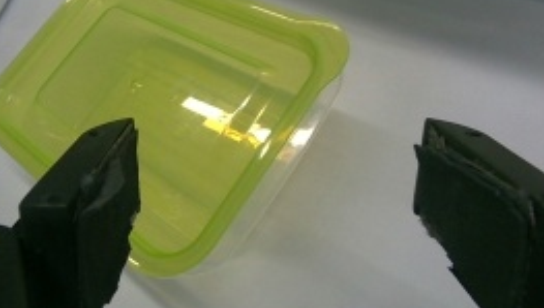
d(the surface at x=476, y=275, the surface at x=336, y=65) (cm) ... 9.3
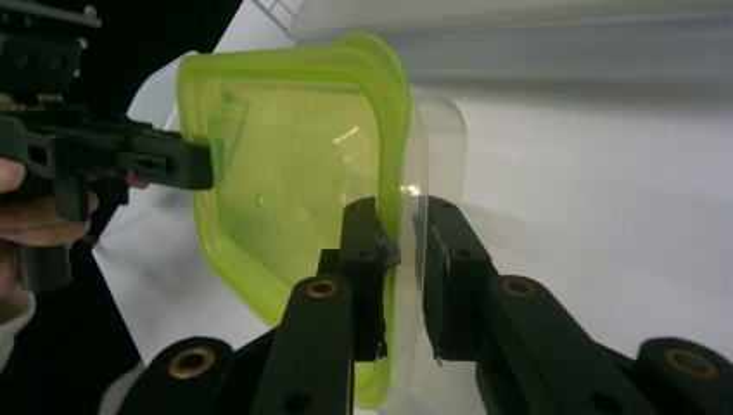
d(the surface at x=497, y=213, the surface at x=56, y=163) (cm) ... 22.1
